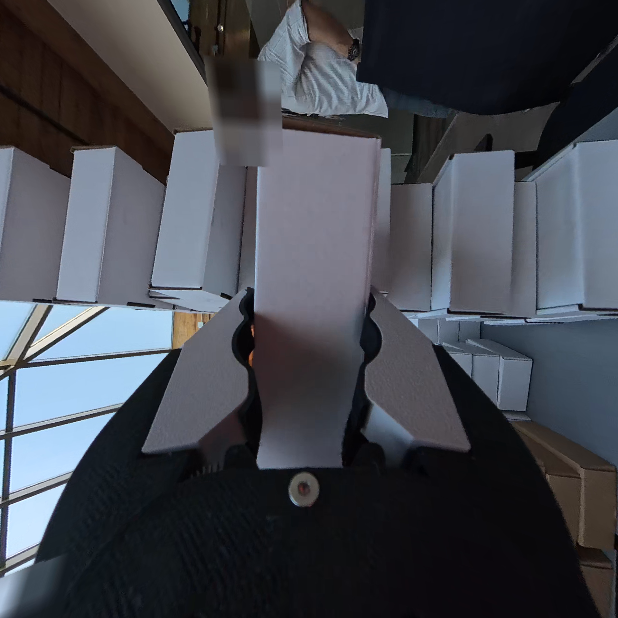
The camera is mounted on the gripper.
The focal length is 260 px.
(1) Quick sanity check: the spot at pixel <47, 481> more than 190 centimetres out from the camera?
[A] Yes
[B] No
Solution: A
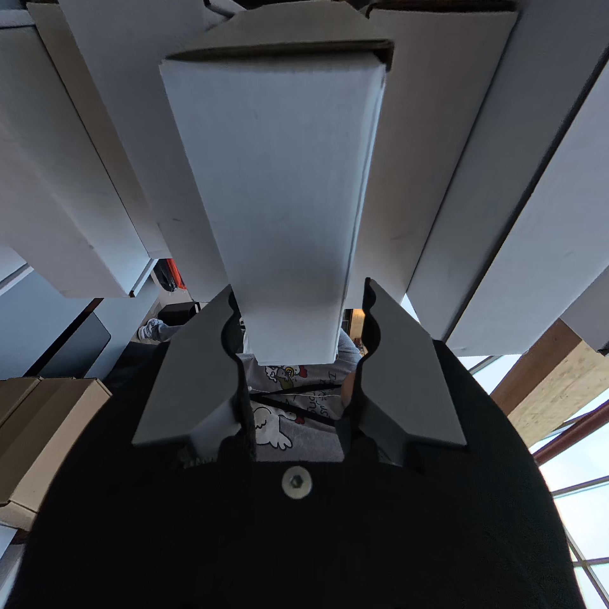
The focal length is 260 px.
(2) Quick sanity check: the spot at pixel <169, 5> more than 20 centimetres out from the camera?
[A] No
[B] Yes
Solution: A
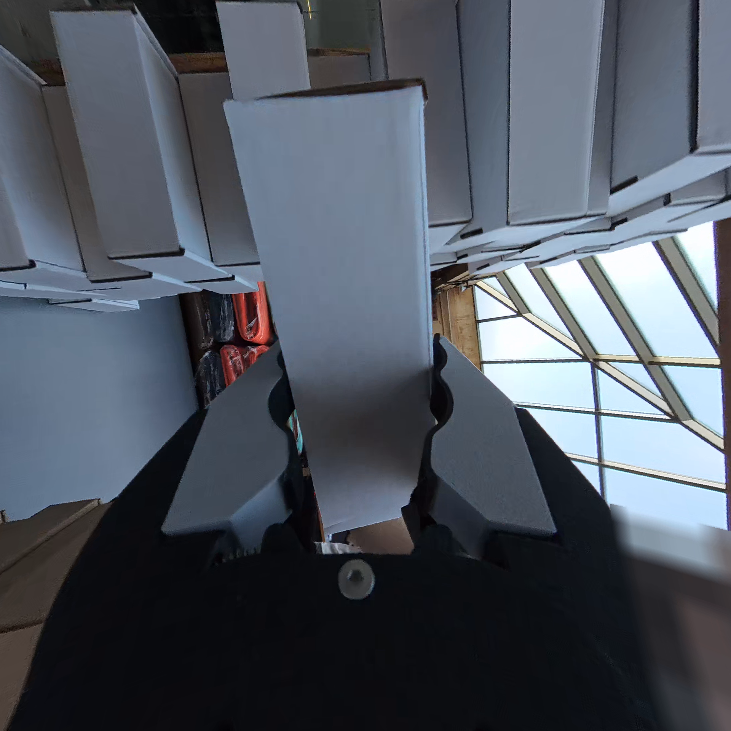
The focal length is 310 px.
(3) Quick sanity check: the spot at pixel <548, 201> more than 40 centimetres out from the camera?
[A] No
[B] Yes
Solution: A
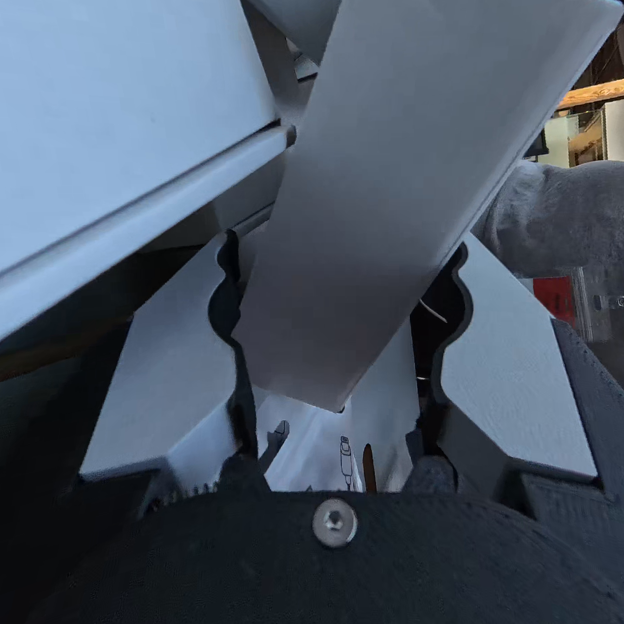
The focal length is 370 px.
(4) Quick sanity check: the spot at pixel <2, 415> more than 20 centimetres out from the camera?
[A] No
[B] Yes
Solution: A
